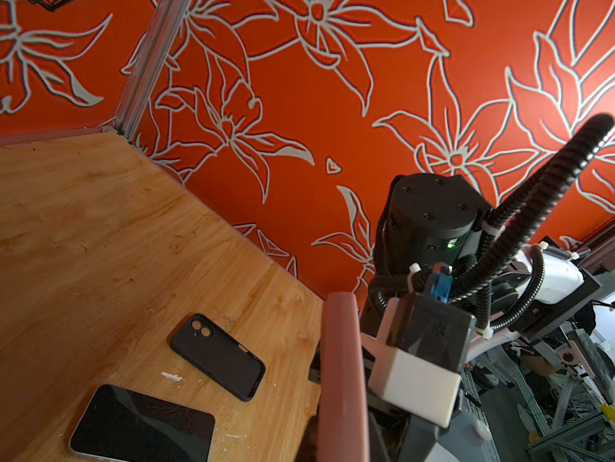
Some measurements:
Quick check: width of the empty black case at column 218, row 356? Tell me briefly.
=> 2.9 in, roughly.
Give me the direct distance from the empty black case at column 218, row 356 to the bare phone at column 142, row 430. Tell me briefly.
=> About 5.7 in, straight-line.
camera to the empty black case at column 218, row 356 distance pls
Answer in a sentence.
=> It's roughly 19.1 in from the lens.
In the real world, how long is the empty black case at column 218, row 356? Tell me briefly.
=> Approximately 6.1 in.
